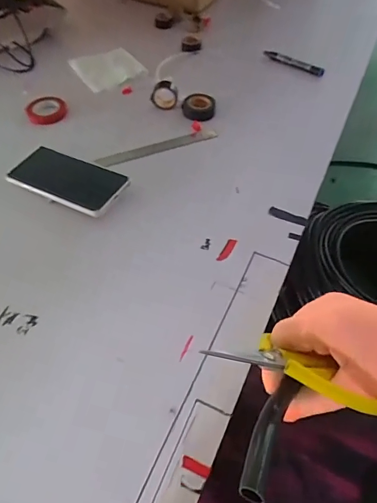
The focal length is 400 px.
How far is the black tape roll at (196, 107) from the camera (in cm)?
65.9
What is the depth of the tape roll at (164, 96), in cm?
66.1
